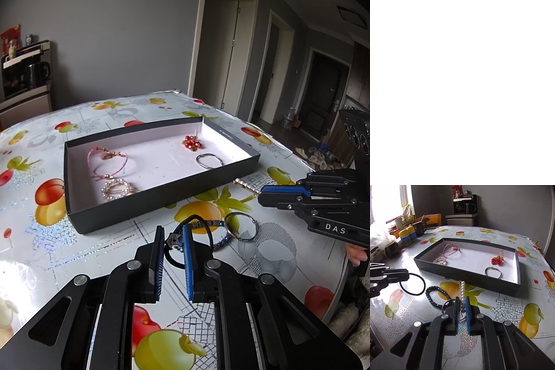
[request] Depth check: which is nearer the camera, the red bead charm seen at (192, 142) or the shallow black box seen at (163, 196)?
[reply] The shallow black box
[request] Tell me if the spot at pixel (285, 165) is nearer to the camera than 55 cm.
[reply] Yep
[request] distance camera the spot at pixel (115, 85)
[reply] Approximately 119.6 cm
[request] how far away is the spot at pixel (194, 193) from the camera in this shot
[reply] Approximately 23.9 cm
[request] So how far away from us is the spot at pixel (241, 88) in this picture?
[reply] Approximately 202.5 cm
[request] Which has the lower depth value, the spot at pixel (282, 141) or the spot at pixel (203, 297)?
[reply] The spot at pixel (203, 297)
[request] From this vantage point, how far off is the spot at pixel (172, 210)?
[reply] Approximately 22.0 cm
